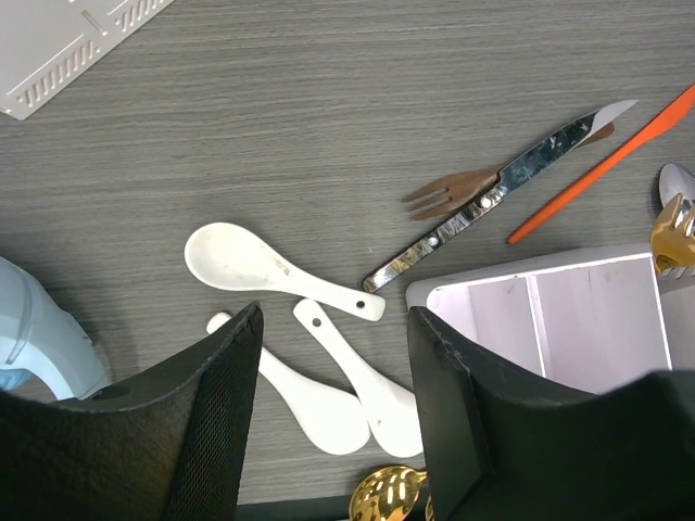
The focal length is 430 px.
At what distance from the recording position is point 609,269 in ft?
0.732

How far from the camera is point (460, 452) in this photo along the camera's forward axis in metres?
0.087

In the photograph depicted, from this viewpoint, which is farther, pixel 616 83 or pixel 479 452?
pixel 616 83

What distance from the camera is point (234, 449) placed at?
10.8 cm

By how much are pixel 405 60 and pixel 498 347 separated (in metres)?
0.208

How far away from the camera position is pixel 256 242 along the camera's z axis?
0.934ft

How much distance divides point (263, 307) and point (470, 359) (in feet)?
0.723

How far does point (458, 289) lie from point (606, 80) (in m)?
0.190

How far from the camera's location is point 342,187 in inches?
11.79

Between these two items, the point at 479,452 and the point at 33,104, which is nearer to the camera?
the point at 479,452

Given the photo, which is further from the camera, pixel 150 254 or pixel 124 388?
pixel 150 254

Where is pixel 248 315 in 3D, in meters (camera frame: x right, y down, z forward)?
(-0.031, 0.016, 0.133)

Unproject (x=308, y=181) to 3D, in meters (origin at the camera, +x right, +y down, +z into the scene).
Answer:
(-0.028, -0.056, 0.298)

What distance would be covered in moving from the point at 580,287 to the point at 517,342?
0.180 feet

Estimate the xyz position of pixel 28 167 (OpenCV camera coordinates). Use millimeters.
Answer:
(-217, -65, 286)

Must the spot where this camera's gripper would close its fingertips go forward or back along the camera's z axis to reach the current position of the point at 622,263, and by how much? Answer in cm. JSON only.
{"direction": "forward", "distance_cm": 6.3}

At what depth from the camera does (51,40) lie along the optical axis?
0.823ft

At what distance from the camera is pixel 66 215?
0.288 m

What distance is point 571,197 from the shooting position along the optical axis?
0.305 m

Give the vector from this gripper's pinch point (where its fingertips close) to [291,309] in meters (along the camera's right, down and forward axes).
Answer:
(-0.036, 0.015, 0.149)

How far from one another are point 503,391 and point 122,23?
1.057ft

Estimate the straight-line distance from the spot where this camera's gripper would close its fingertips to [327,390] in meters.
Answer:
0.156

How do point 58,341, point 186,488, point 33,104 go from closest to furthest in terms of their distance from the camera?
point 186,488, point 58,341, point 33,104

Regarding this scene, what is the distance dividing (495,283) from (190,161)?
217 millimetres

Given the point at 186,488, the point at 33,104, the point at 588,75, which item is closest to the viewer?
the point at 186,488

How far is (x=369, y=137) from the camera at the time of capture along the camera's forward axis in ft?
0.985

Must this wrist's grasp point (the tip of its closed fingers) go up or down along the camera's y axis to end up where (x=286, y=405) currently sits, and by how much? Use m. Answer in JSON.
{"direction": "down", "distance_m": 0.082}
